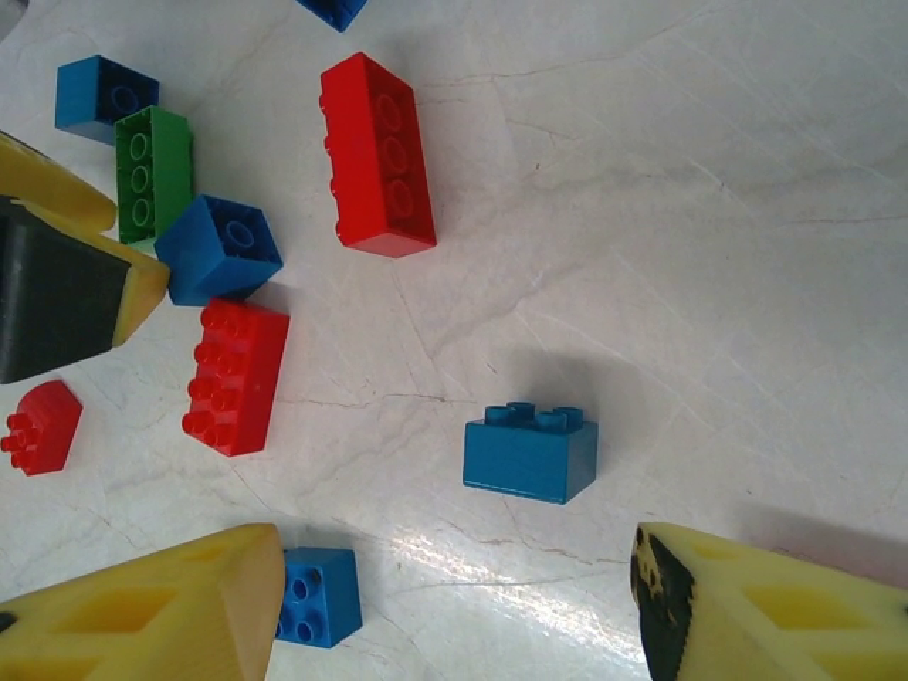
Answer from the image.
Would at least one of these be false in the camera view: 'the blue square brick near column 319, row 610 is left of the gripper', 'the gripper is right of the blue square brick near column 319, row 610'? no
If a person has spotted the green brick near column 152, row 138, is looking rightward in the picture the right advice for finding the blue square brick near column 319, row 610? yes
From the wrist camera's view, which side of the green brick near column 152, row 138 faces away from the gripper: left or right? left
